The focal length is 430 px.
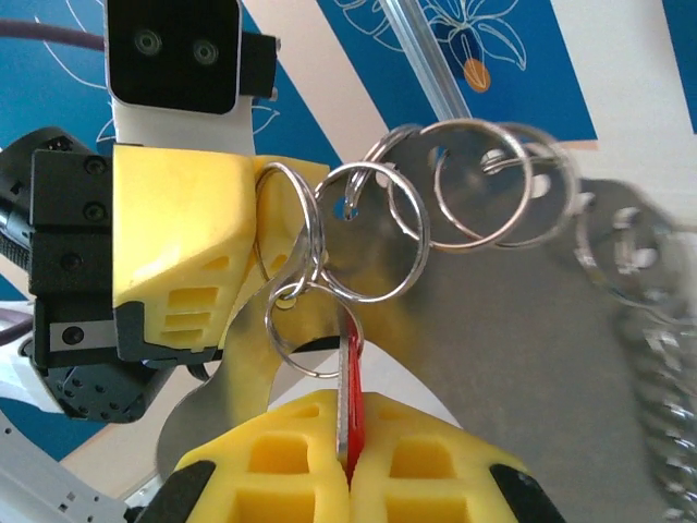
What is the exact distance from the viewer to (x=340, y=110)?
0.750m

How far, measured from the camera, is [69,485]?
1.341ft

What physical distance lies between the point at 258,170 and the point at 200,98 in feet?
0.298

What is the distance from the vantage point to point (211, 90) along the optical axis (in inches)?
5.93

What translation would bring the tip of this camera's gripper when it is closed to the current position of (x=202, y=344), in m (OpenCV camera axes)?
(-0.040, -0.012, 0.019)

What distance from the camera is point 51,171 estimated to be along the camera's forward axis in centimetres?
12.8

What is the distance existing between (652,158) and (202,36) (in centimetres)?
59.5

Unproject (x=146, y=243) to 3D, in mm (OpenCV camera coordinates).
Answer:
(-38, -3, 81)

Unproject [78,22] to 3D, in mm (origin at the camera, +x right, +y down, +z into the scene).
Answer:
(-378, -338, 600)

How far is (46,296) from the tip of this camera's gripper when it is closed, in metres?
0.102

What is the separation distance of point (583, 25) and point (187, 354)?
0.597m

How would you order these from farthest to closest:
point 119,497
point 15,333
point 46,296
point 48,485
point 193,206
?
point 119,497 > point 48,485 > point 15,333 > point 46,296 > point 193,206

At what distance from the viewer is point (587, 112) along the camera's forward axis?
1.907 feet

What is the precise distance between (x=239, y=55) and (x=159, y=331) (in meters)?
0.105

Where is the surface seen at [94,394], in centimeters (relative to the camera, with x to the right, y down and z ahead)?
(-13.9, 7.3, 23.3)

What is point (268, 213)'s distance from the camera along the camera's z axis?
0.077 m

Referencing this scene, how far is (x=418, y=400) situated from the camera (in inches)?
22.18

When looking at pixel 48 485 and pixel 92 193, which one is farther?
pixel 48 485

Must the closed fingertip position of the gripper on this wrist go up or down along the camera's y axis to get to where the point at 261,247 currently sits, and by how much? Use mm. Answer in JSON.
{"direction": "up", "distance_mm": 36}

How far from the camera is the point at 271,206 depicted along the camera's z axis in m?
0.078

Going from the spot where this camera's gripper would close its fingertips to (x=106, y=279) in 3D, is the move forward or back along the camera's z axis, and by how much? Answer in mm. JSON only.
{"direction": "forward", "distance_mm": 40}

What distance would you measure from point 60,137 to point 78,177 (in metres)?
0.096

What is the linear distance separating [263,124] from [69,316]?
0.628 m

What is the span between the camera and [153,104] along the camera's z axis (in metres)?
0.143

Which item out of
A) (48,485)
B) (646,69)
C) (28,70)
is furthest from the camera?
(28,70)

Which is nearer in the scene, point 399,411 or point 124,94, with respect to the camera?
point 399,411

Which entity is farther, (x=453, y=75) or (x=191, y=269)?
(x=453, y=75)
